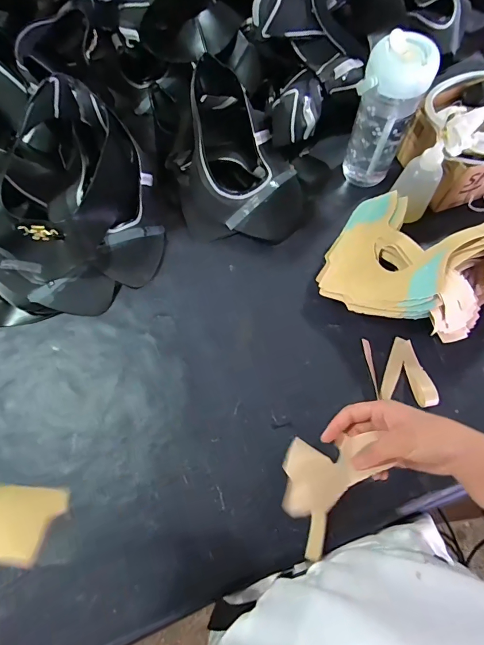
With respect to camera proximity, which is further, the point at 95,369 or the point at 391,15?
the point at 391,15

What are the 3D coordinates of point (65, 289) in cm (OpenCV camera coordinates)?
(-27.2, -5.1, 58.2)

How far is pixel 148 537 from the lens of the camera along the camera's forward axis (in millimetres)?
481

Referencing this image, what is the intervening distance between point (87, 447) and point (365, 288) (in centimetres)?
44.5

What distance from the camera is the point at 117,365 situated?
56.2 centimetres

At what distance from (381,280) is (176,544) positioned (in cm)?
43.8

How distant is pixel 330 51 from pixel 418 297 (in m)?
0.481

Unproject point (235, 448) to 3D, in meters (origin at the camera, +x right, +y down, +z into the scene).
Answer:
(-0.008, 0.171, 0.515)

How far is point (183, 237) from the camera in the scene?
2.091 feet

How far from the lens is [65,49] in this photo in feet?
2.488

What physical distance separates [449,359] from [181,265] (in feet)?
1.417

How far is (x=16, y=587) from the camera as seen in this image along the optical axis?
1.519 ft

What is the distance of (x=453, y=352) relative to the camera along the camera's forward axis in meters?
0.557

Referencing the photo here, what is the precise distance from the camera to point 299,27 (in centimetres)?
64.1

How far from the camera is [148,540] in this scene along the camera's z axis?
481mm

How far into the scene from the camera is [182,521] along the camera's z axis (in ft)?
1.595

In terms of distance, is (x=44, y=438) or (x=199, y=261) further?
(x=199, y=261)

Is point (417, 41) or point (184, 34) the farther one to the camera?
point (184, 34)

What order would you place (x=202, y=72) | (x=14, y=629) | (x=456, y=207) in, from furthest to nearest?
(x=456, y=207)
(x=202, y=72)
(x=14, y=629)

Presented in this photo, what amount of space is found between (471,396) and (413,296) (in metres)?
0.175

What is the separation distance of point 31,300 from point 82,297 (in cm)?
7.8

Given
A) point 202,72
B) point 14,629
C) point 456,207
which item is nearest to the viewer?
point 14,629

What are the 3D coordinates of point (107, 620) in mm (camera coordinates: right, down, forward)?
(-159, 352, 447)
